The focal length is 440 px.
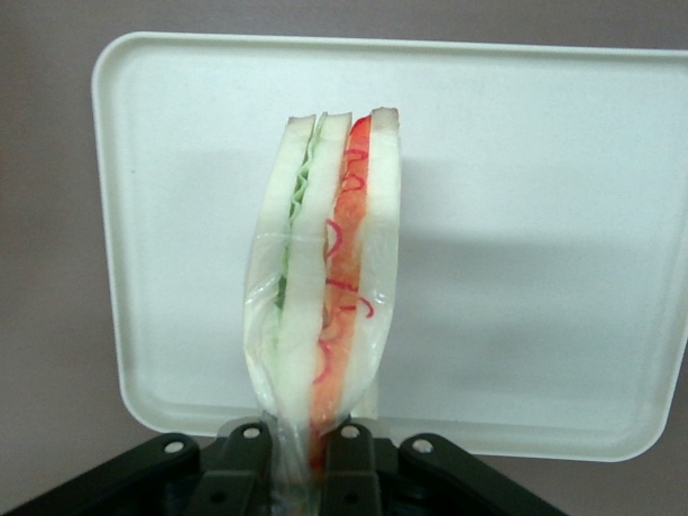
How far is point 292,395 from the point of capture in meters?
0.12

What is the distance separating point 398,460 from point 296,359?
38mm

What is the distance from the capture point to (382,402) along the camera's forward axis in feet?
1.02

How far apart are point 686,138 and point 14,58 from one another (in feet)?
1.35

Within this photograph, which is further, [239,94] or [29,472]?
[29,472]

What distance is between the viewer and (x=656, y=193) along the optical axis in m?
0.27

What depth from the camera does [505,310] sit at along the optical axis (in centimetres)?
28.9

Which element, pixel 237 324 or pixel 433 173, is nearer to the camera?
pixel 433 173

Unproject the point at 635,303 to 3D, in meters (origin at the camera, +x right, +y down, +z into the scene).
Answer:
(0.192, 0.030, 0.283)

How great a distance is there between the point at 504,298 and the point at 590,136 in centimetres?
11.3

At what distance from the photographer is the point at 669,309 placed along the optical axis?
282 millimetres

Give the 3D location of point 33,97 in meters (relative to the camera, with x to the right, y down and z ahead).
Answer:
(-0.197, -0.102, 0.276)

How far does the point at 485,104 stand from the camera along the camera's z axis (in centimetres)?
26.0

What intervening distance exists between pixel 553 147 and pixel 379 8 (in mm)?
133

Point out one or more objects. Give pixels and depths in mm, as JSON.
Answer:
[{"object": "sandwich", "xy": [327, 277], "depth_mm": 134}, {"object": "tray", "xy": [544, 186], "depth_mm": 269}]

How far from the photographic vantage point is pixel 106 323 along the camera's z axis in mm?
311

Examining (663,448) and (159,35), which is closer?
(159,35)

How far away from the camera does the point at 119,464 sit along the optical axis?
0.10m
